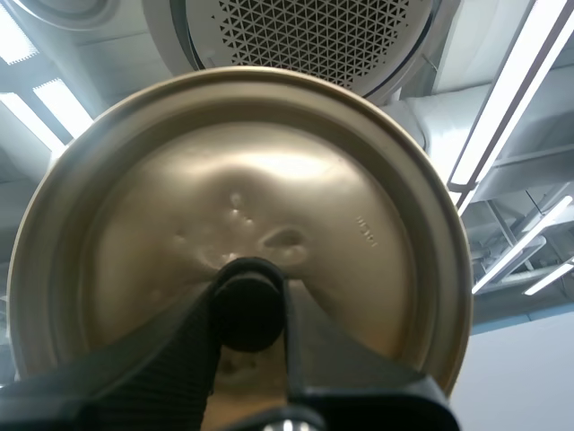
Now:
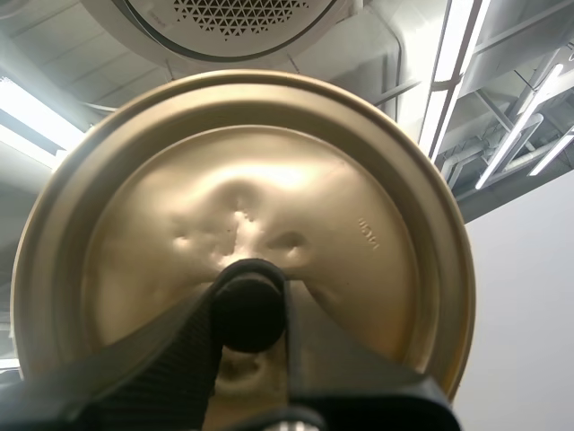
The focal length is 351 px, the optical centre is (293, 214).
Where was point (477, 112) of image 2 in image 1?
[484, 220]
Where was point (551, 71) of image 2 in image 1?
[560, 200]
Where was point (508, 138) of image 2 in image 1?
[509, 252]
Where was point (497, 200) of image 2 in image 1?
[488, 310]
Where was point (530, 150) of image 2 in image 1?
[528, 269]
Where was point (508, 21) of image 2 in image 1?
[528, 147]
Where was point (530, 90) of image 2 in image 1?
[538, 212]
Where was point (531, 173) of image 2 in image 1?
[526, 292]
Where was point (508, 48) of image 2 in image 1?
[523, 170]
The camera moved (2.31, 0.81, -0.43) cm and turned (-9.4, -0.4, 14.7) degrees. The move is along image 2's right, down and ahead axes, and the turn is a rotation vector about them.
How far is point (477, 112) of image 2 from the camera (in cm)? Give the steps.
Match in image 1: (484, 220)
Lens distortion: small
Without the rotation = (484, 220) rotated by (9.4, 0.4, -14.7) degrees = (479, 112)
Shift in x = 479 − 477 = 2 px, too small to triangulate
Depth by eye ≈ 421.3 cm
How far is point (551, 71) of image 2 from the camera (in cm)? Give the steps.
Match in image 1: (560, 200)
Lens distortion: small
Without the rotation = (560, 200) rotated by (9.4, 0.4, -14.7) degrees = (553, 70)
Shift in x = 553 − 551 = 2 px, too small to triangulate
Depth by eye ≈ 309.0 cm
